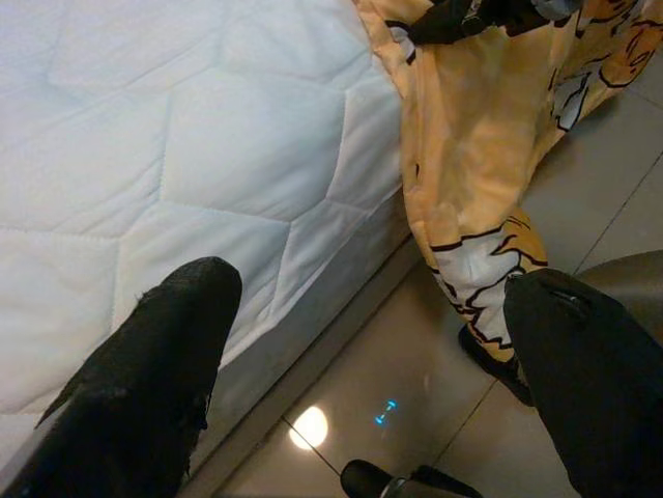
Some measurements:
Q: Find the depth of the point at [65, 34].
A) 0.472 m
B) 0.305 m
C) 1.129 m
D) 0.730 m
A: B
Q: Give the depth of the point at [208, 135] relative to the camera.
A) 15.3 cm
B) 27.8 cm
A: B
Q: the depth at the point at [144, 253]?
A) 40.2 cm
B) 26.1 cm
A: B
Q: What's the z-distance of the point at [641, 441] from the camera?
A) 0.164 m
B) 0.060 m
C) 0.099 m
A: B
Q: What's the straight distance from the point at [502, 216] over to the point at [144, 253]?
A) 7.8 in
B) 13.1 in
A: B
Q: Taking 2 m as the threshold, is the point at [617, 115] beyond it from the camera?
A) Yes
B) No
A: B
